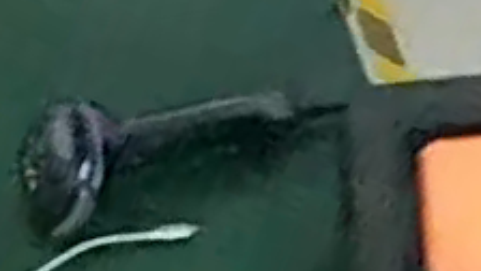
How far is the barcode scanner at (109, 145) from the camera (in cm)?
76.6
